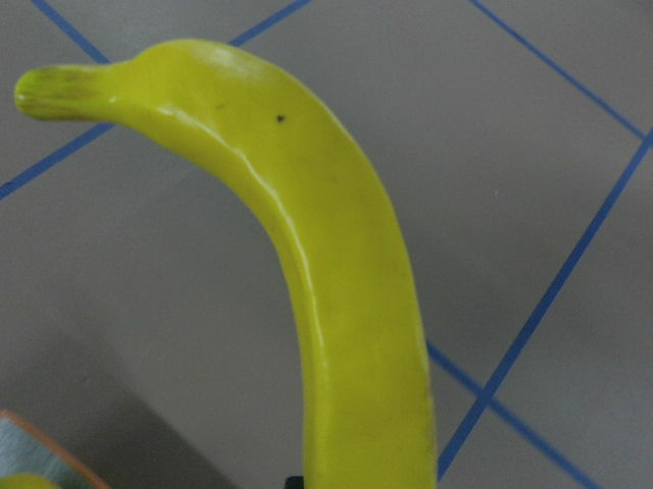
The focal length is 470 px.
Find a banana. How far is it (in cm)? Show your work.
Location: (218, 106)
Edges: (135, 57), (435, 451)
Size in the image = sqrt((435 - 135)^2 + (451 - 57)^2) = 495 px
Physical size ≈ 15.2 cm
Distance from the camera = focal length * physical size / size in the image = 470 * 15.2 / 495 = 14.4 cm
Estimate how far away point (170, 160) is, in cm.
40.7
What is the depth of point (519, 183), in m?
0.466
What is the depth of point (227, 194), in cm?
40.5
